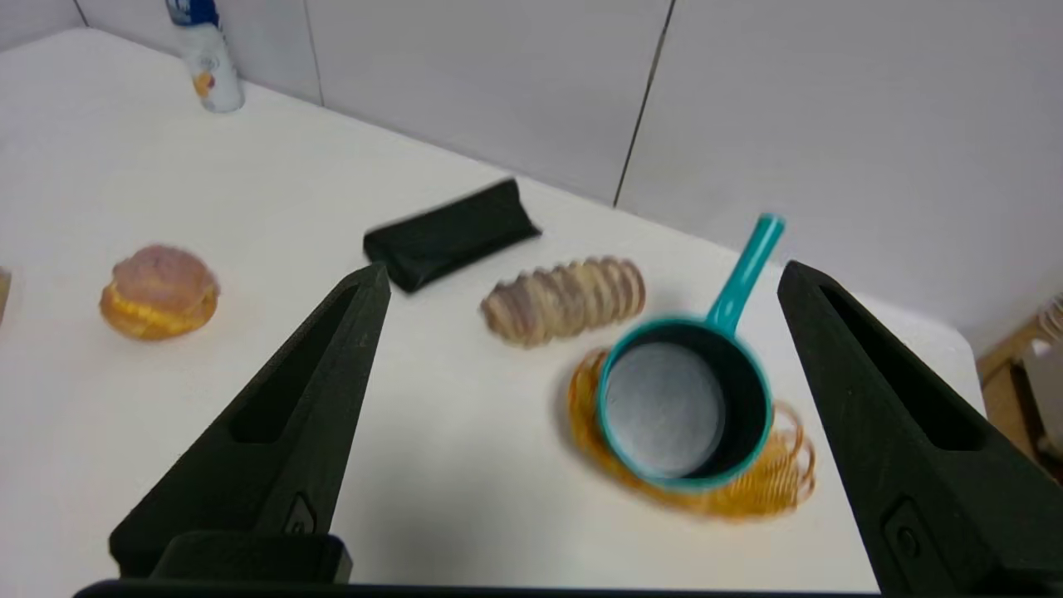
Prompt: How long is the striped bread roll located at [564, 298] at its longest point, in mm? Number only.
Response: 153

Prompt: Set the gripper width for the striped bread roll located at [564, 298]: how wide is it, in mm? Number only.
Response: 66

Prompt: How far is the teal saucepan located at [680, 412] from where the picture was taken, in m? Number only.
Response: 0.390

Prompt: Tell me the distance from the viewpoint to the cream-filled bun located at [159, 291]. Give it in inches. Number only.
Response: 16.3

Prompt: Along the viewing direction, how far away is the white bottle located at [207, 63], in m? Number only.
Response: 0.618

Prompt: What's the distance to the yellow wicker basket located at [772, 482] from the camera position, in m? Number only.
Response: 0.377

